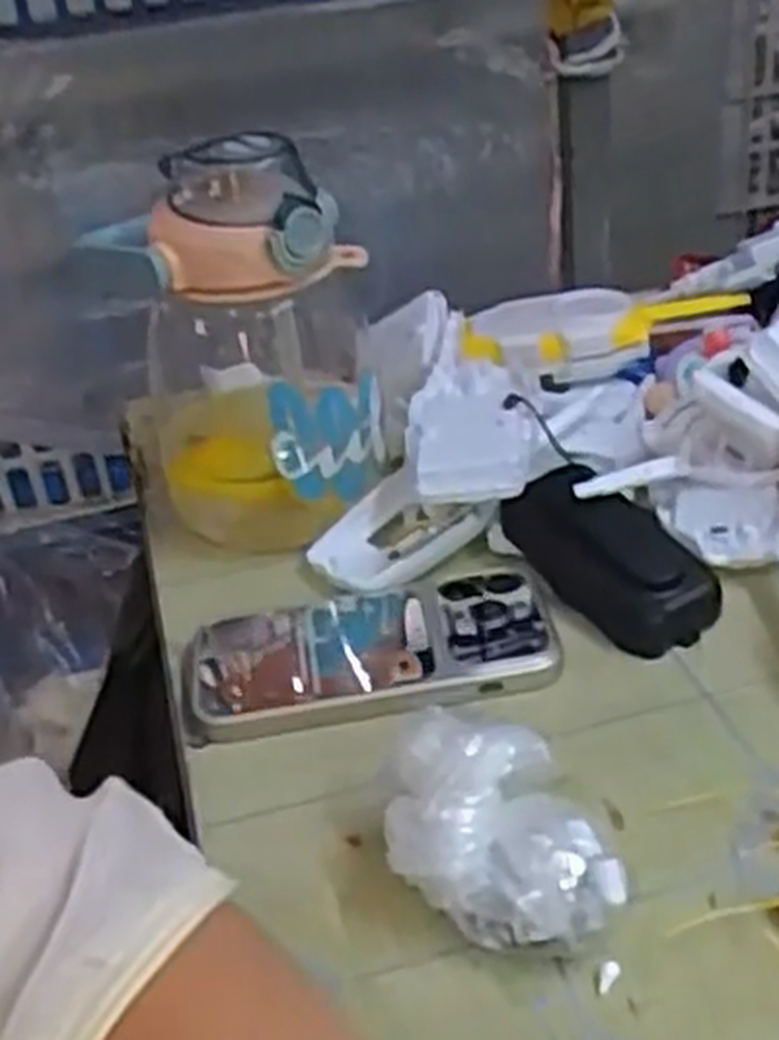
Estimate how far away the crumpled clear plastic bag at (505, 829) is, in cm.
39.5
